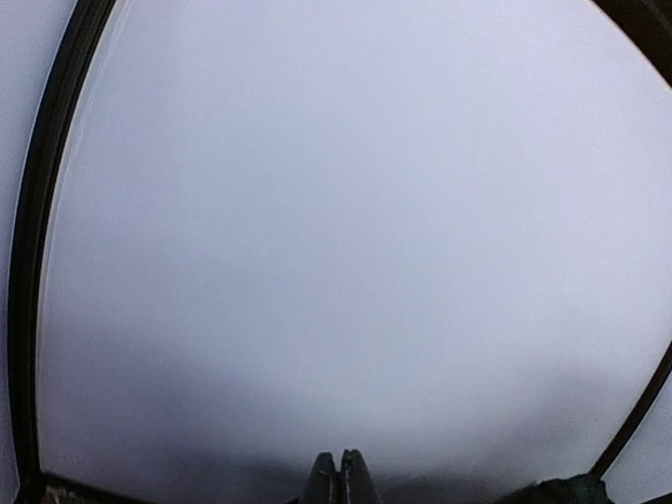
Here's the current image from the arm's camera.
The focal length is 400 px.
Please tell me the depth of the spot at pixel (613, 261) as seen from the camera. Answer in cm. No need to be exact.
55 cm
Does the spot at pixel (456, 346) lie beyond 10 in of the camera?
Yes
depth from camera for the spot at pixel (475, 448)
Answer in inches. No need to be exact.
23 in
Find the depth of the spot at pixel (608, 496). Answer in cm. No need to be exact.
70 cm
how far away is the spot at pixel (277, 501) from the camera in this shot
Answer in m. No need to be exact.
0.53 m
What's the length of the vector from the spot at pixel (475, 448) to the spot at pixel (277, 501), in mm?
341 mm
